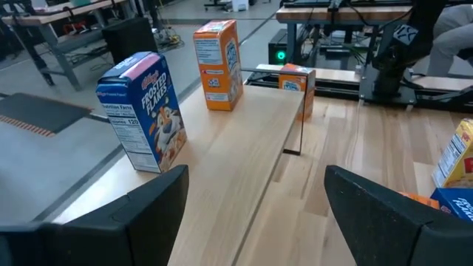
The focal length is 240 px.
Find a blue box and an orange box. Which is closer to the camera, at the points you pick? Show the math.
Blue box: pixel (135, 88), depth: about 22.4 cm
Orange box: pixel (216, 37), depth: about 31.1 cm
Depths: 22.4 < 31.1
Answer: blue box
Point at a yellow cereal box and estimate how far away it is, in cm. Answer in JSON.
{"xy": [452, 174], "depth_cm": 36.4}
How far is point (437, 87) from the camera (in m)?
0.63
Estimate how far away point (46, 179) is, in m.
1.74
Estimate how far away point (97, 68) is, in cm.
340.6
